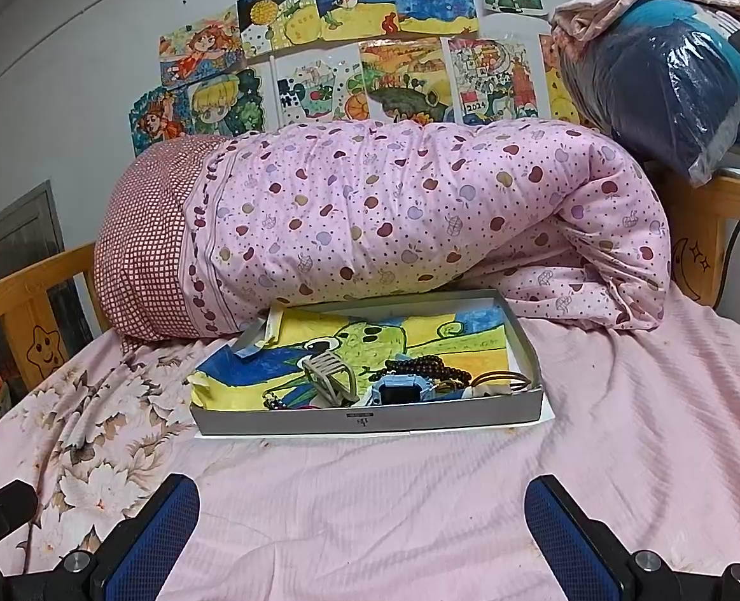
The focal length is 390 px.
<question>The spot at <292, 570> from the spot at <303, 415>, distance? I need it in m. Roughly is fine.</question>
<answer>roughly 0.15 m</answer>
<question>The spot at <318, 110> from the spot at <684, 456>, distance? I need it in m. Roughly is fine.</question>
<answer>roughly 1.19 m</answer>
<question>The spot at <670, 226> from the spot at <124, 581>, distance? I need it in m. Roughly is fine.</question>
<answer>roughly 0.69 m</answer>
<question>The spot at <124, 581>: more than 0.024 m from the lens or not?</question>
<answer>Yes.</answer>
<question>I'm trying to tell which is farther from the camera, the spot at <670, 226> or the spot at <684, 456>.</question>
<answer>That would be the spot at <670, 226>.</answer>
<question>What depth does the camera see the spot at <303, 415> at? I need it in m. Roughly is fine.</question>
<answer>About 0.33 m.</answer>
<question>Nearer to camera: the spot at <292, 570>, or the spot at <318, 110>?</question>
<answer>The spot at <292, 570>, I think.</answer>
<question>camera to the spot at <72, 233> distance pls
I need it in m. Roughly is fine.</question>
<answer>About 1.20 m.</answer>
